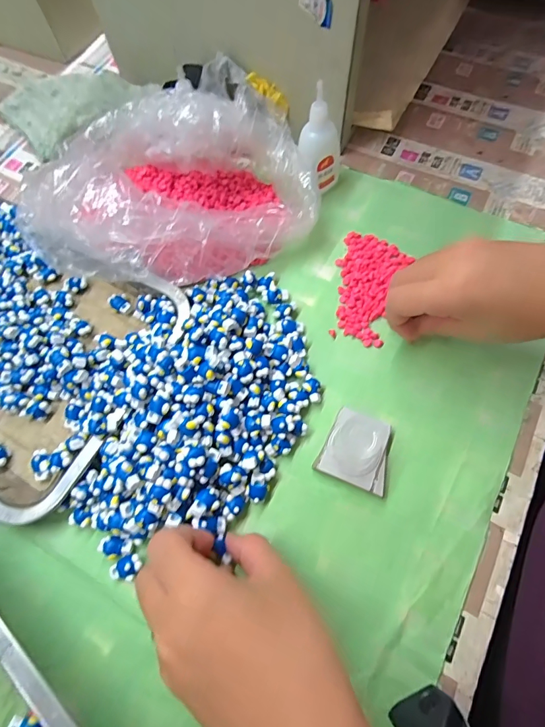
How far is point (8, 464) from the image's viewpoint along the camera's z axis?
0.939ft

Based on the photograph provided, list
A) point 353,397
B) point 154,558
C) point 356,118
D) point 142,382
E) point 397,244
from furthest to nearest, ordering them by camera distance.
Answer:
point 356,118
point 397,244
point 353,397
point 142,382
point 154,558

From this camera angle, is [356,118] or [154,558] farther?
[356,118]

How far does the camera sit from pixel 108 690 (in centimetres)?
23.2

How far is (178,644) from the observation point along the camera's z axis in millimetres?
169

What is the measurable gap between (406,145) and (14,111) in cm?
44.4

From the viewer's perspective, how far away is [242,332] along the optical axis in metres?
0.299

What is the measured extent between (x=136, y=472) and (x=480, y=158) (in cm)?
42.4

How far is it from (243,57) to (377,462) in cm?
45.2

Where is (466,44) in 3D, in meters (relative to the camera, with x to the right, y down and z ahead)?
(0.225, -0.370, 0.440)

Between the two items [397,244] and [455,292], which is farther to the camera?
[397,244]

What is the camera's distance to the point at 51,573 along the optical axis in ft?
0.848

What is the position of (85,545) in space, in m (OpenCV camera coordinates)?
(-0.132, 0.128, 0.267)

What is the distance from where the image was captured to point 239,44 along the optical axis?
0.411m

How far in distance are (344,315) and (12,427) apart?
0.928ft

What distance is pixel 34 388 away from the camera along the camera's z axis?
299mm

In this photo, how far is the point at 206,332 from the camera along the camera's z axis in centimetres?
28.8

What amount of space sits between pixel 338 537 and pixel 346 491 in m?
0.030

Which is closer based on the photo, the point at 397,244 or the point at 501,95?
the point at 397,244

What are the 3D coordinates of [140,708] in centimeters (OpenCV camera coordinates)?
(-8.0, 20.9, 22.9)

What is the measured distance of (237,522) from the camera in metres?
0.262

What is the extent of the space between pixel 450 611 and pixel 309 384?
0.170 meters

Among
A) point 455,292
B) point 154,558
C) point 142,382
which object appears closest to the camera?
point 154,558
